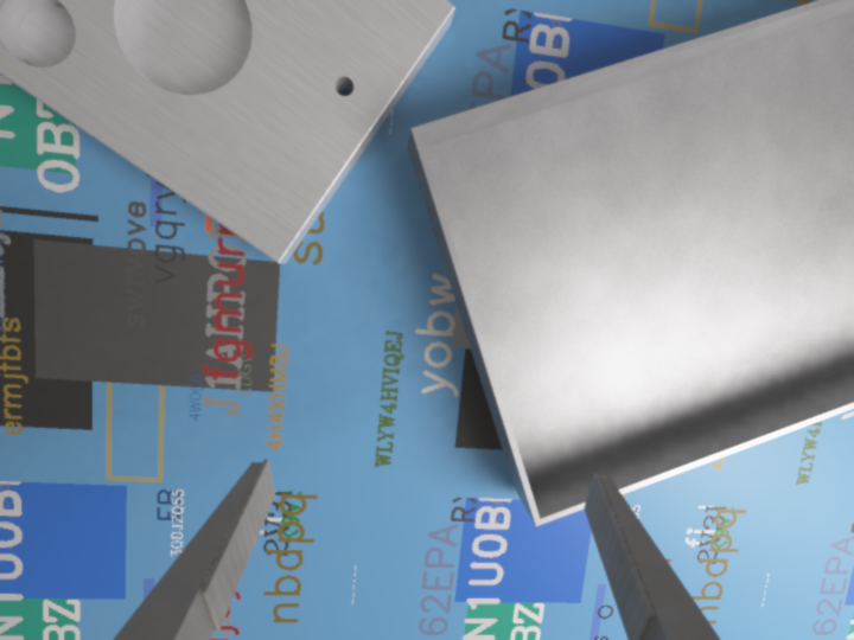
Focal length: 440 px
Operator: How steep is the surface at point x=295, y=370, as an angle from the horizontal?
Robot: ~0 deg
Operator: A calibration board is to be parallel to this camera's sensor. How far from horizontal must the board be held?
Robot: ~9 deg
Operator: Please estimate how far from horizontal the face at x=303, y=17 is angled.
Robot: ~0 deg
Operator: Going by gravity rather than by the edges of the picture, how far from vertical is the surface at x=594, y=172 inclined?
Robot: ~90 deg
